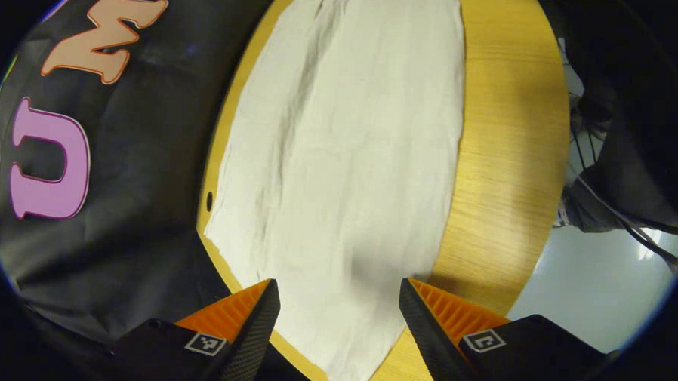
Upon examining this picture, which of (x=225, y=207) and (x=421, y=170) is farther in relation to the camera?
(x=225, y=207)

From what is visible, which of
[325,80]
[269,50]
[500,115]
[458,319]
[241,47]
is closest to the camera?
[458,319]

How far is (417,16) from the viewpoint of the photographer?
0.171 m

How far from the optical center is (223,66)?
23.02 inches

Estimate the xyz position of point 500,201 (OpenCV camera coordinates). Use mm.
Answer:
(100, 8, 126)

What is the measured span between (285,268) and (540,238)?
10.55 inches

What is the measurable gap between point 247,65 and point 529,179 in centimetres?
69.5

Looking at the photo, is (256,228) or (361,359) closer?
(361,359)

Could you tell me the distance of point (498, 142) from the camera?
0.422ft

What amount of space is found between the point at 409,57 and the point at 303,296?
0.301 metres

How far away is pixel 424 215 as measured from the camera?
164mm

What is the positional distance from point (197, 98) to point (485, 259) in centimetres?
74.4

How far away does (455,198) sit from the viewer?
14.8 centimetres

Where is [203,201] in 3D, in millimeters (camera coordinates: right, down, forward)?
(-414, 43, 657)

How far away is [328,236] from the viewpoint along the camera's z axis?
234mm

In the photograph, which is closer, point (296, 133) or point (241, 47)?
point (296, 133)

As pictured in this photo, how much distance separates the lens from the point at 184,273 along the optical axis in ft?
2.026

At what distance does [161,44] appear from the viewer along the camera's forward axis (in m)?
0.384

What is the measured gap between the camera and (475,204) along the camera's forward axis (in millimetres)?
138

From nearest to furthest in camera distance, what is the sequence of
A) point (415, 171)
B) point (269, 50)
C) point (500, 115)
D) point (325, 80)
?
1. point (500, 115)
2. point (415, 171)
3. point (325, 80)
4. point (269, 50)

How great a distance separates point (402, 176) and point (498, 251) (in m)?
0.095

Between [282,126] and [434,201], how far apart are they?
0.215 metres

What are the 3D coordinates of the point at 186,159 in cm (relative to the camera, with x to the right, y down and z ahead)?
(-44.8, -9.9, 60.2)
